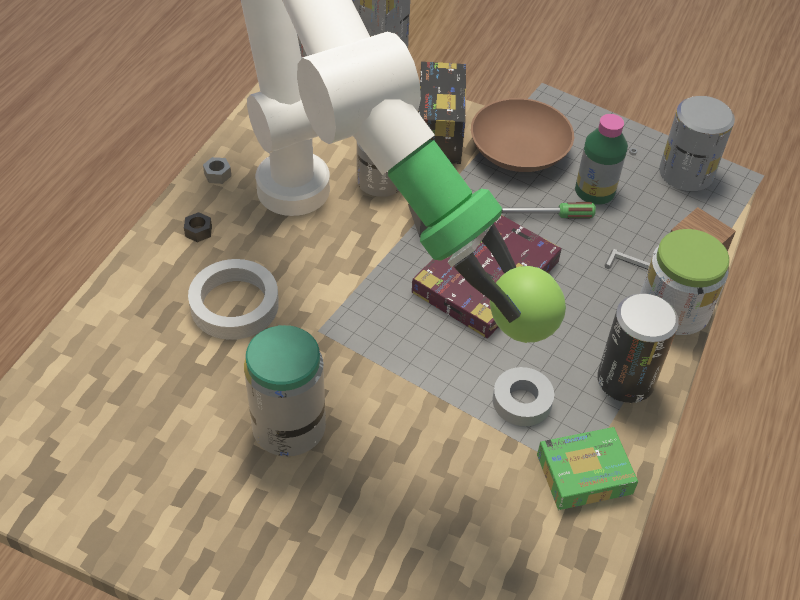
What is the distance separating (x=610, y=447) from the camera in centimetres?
111.1

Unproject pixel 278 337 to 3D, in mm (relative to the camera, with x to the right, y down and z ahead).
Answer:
(-123, 38, 1054)

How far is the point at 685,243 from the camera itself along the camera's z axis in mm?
1204

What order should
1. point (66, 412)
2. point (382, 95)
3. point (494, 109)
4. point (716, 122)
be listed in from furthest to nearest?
point (494, 109) → point (716, 122) → point (66, 412) → point (382, 95)

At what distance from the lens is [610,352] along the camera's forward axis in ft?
3.748

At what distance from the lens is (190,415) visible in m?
1.153

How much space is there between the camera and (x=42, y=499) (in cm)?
108.1

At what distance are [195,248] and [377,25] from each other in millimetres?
378

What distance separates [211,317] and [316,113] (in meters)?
0.411

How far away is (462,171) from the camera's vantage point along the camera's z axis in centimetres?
141.7

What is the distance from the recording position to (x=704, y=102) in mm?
1355

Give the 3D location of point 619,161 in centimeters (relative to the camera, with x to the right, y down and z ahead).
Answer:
(28.0, -17.7, 133.2)

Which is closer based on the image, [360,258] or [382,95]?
[382,95]

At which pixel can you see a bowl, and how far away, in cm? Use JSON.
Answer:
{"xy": [522, 134], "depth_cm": 146.3}

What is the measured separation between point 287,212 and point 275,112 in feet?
0.502

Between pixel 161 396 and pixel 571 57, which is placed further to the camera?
pixel 571 57

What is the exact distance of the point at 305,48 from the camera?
0.898 metres

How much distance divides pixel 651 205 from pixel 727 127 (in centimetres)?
13.8
